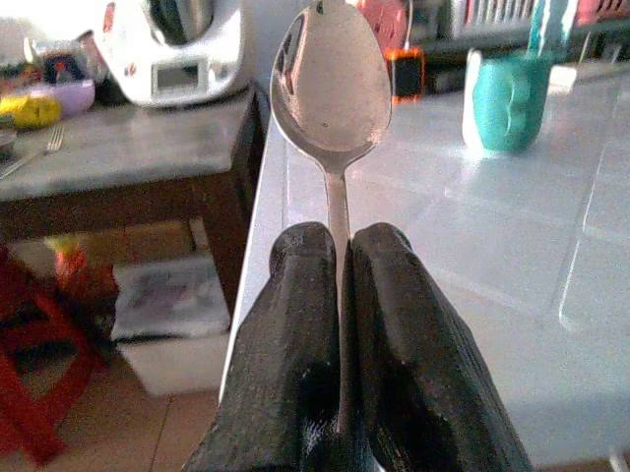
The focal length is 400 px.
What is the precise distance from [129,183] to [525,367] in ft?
1.67

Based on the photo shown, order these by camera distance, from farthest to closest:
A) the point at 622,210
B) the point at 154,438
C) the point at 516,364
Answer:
the point at 154,438 → the point at 622,210 → the point at 516,364

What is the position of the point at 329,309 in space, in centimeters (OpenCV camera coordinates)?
(0.3, 1.3, 6.6)

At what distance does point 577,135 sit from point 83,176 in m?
0.61

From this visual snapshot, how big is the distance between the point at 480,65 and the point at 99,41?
39.09 inches

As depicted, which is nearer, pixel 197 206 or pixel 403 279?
pixel 403 279

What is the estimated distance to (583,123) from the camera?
0.49 m

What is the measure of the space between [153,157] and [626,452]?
574 millimetres

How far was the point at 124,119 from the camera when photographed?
84.3 cm

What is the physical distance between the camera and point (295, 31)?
5.18 inches

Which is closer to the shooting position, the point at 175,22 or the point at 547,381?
the point at 547,381

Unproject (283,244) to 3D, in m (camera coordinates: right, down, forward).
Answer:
(-0.007, 0.003, 0.090)

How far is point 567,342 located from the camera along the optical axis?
0.609ft

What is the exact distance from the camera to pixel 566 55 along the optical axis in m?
0.77

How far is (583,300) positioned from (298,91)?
0.616ft

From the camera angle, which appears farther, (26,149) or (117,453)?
(117,453)

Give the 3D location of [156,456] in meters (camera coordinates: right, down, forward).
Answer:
(-0.376, 0.539, 0.942)

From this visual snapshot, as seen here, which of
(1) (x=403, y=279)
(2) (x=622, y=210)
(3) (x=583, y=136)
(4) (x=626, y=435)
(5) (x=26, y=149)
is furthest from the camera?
(5) (x=26, y=149)

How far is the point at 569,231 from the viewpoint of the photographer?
271 mm

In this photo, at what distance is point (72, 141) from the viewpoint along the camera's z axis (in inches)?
28.60

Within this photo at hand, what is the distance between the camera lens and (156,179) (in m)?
0.53

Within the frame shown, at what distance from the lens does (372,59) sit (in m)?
0.13
